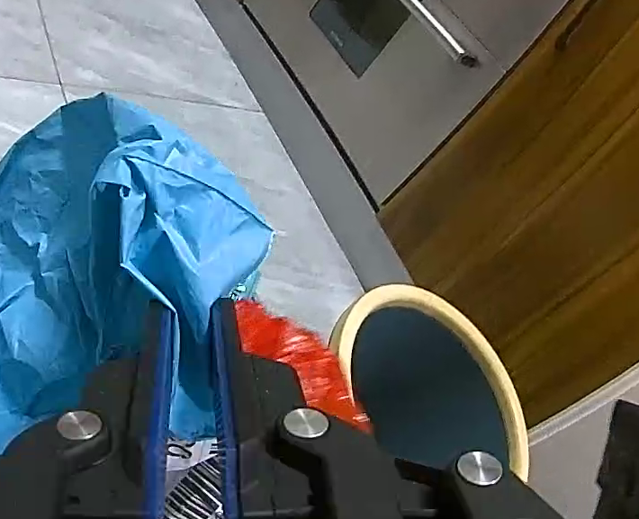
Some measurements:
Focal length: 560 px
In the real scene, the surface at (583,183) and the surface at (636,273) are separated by 0.141 m, point to point.
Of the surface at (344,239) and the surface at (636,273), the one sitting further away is the surface at (344,239).
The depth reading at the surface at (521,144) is 0.747 m.
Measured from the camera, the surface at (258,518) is 0.068 m away.
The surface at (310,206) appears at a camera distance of 1.023 m.
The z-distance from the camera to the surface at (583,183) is 0.689 m.
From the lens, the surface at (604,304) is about 0.678 m away.
